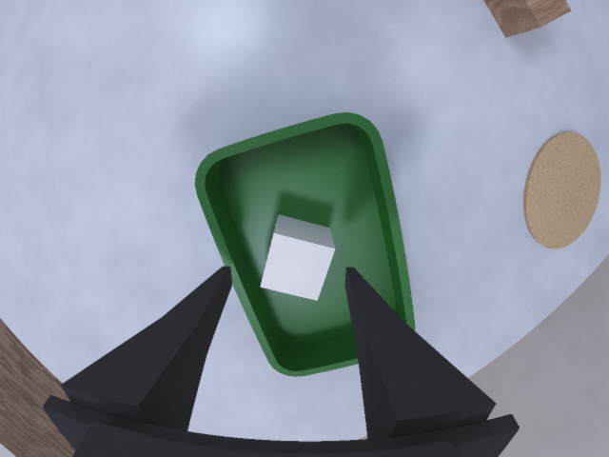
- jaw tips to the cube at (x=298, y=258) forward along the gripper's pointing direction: 1.0 centimeters
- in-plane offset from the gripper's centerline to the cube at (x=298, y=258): 0.5 centimeters right / 0.6 centimeters up
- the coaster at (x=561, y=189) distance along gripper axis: 4.7 centimeters
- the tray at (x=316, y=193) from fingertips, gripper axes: 1.6 centimeters right / 3.3 centimeters up / 4.5 centimeters forward
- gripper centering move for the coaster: 21.5 centimeters right / 4.3 centimeters up
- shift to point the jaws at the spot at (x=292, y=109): 0.1 centimeters right / 8.5 centimeters up
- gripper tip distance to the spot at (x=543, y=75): 23.3 centimeters
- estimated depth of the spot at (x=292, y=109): 17.9 centimeters
